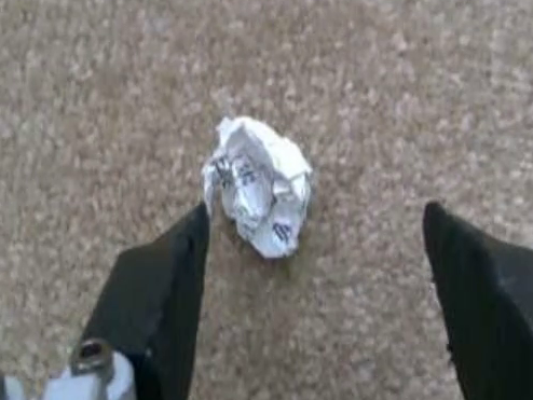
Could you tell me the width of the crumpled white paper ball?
0.032 m
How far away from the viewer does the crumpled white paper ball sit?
0.148 m
